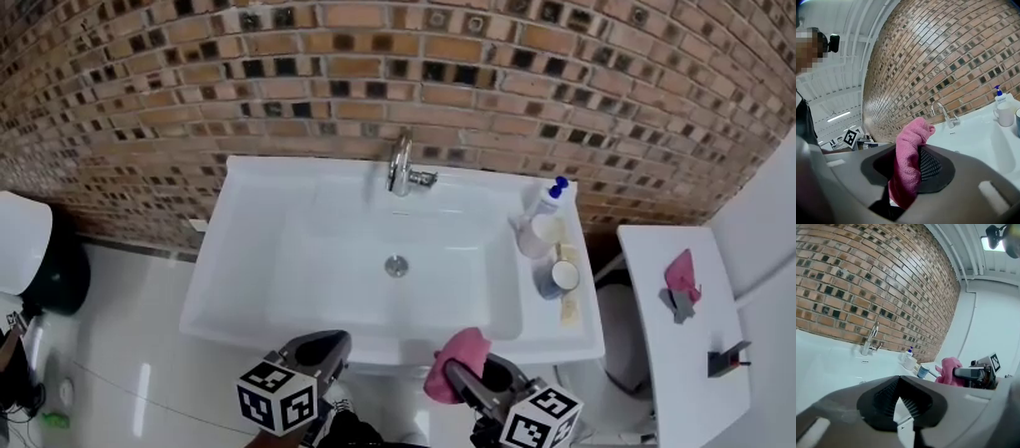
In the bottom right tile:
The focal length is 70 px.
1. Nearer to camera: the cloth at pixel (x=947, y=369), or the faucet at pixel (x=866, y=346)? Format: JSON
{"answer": "cloth"}
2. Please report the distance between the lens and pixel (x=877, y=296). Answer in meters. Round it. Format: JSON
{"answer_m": 0.45}
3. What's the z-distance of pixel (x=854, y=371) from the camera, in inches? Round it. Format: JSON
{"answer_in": 12}
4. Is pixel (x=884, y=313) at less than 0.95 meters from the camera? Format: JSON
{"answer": true}
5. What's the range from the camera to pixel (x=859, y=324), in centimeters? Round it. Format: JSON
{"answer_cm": 43}
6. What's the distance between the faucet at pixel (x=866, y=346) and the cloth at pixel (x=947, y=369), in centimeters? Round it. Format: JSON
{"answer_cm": 46}
